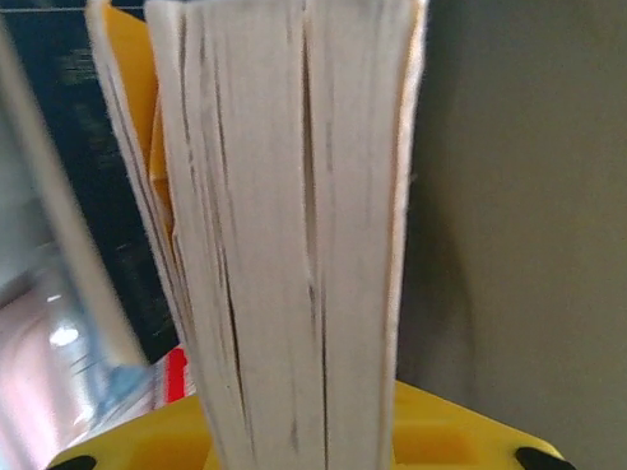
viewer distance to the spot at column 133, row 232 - 6 inches
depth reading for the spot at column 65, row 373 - 8 inches
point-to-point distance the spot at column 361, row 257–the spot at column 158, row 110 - 1 inch
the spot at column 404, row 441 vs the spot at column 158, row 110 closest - the spot at column 158, row 110
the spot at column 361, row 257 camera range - 2 inches
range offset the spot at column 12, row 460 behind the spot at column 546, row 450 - 6 inches
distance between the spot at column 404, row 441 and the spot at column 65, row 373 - 7 inches
